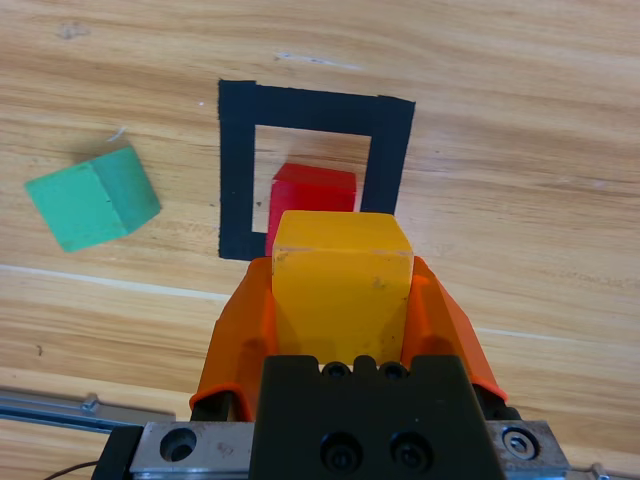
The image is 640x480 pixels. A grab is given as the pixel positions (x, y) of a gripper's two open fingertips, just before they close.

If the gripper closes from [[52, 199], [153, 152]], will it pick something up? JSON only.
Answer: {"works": true}

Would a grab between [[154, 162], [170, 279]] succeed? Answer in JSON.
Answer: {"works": false, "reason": "slips"}

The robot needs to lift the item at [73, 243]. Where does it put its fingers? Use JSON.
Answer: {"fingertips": [[72, 132], [143, 247]]}

